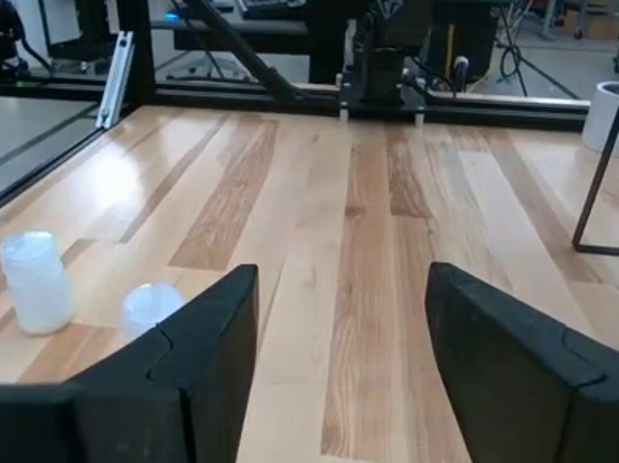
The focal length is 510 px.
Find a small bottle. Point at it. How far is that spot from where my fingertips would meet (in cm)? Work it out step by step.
Where the fingertips would meet: pixel (344, 291), depth ≈ 10.9 cm
Small bottle: pixel (39, 292), depth ≈ 31.0 cm
Ahead = object depth − fingertip depth = 31.0 − 10.9 = 20.1 cm
Right of the fingertips ≈ -16.9 cm
Down from the fingertips ≈ 3.6 cm
Total distance = √(ahead² + right² + down²) = √(20.1² + (-16.9)² + 3.6²) = 26.5 cm
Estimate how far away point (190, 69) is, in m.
0.983
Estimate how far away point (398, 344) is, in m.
0.327
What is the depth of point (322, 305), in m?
0.360
